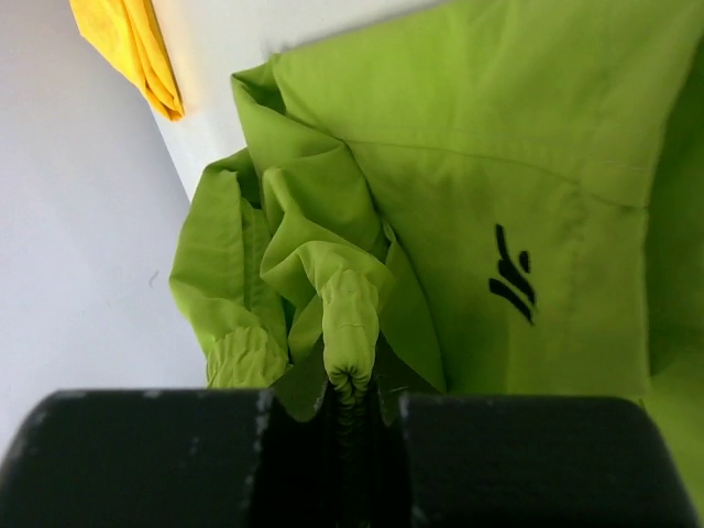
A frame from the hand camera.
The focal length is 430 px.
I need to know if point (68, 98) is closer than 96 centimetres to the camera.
yes
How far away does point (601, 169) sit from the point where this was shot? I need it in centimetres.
I'd say 11.4 centimetres.
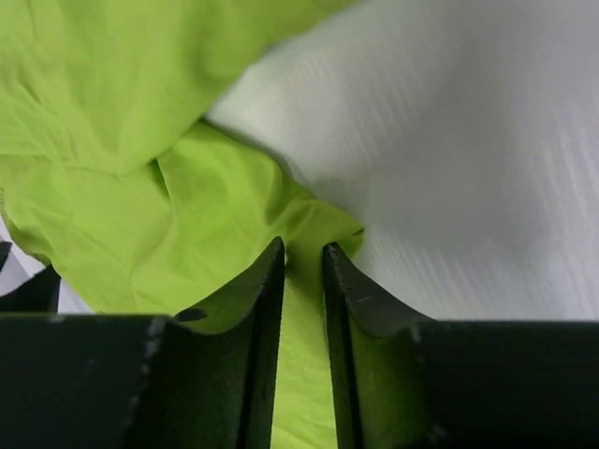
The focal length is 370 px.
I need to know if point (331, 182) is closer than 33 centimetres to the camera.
yes
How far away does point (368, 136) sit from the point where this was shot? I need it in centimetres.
I'd say 15.6 centimetres.
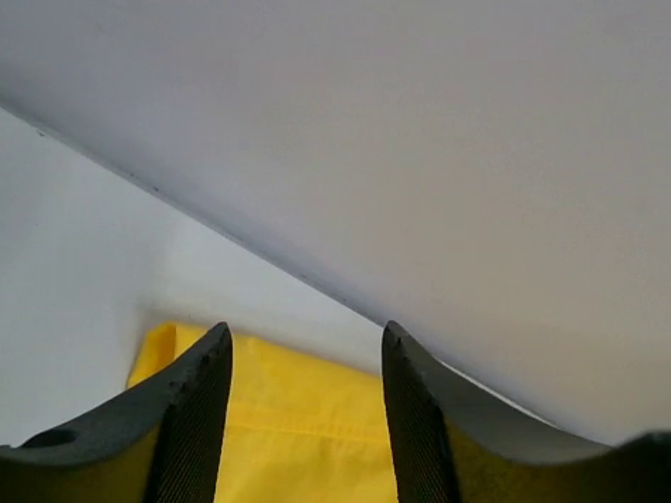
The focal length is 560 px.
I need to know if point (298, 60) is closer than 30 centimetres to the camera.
yes
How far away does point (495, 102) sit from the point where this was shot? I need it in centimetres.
I'd say 16.6 centimetres.
